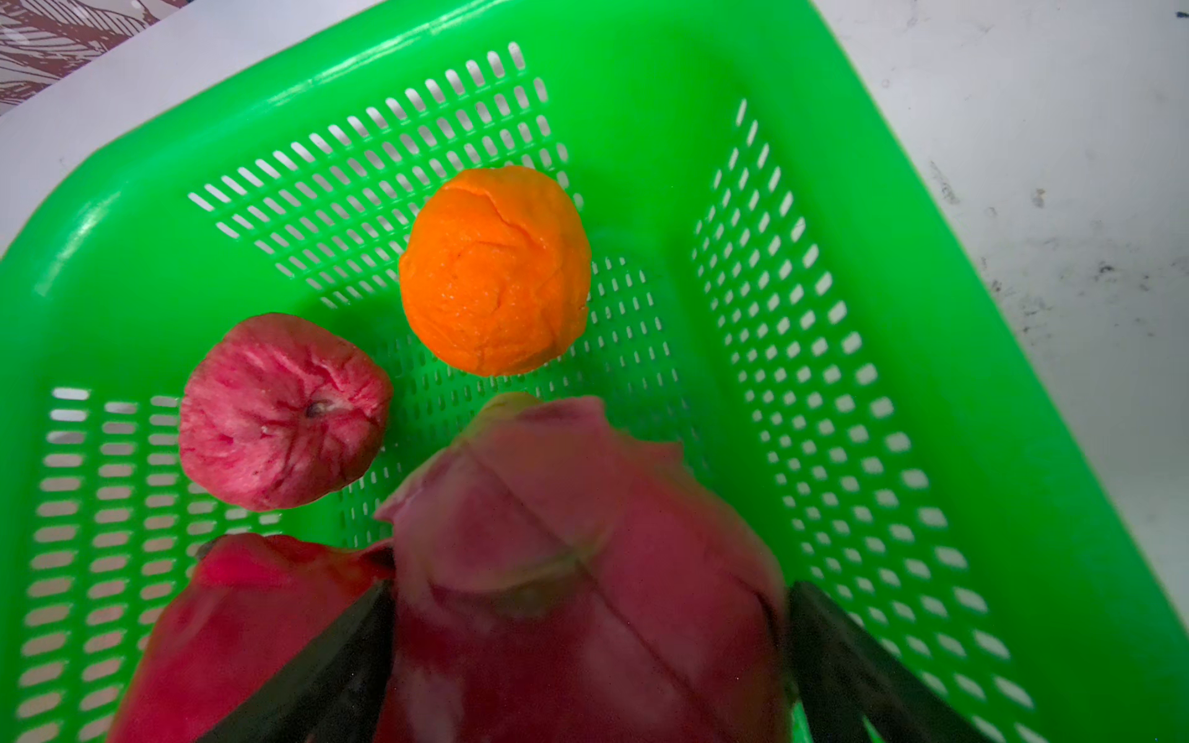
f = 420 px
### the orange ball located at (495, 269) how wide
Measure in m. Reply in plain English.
Side to side, the width of the orange ball located at (495, 269) is about 0.065 m.

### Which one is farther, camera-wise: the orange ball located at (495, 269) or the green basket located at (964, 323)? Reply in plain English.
Of the pair the orange ball located at (495, 269) and the green basket located at (964, 323), the one farther out is the orange ball.

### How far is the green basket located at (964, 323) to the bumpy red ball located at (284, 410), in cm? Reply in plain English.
Straight-line distance, the green basket located at (964, 323) to the bumpy red ball located at (284, 410): 19.3 cm.

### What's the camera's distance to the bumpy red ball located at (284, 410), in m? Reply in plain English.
In camera coordinates, the bumpy red ball located at (284, 410) has a depth of 0.148 m.

